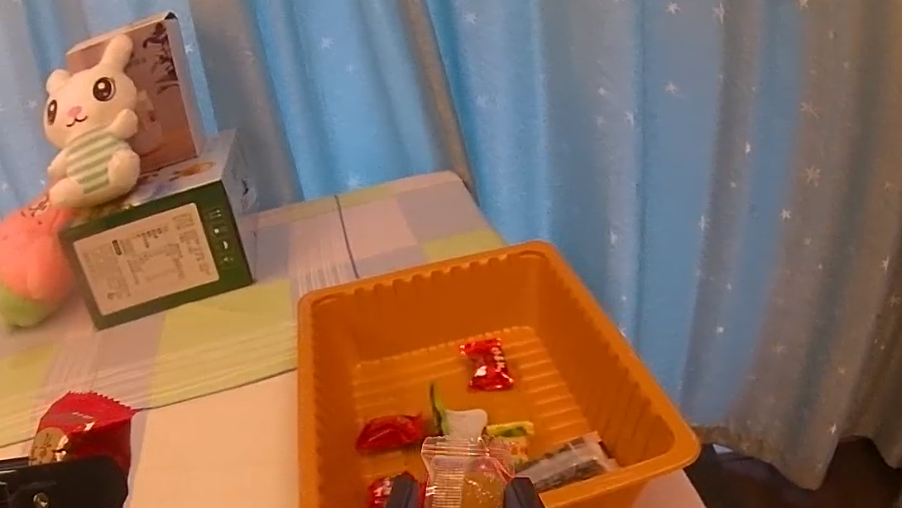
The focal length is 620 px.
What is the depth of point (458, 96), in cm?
86.5
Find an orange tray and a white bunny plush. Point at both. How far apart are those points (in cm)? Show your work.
Orange tray: pixel (373, 341), depth ≈ 51.5 cm
White bunny plush: pixel (88, 113), depth ≈ 55.2 cm
Gap in the image plane ≈ 41.2 cm
Depth gap = 55.2 − 51.5 = 3.7 cm
Straight-line distance = √(gap in the image plane² + depth gap²) = √(41.2² + 3.7²) = 41.4 cm
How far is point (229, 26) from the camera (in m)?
0.727
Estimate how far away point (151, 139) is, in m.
0.663
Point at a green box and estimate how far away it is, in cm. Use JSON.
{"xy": [166, 247], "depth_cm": 61.3}
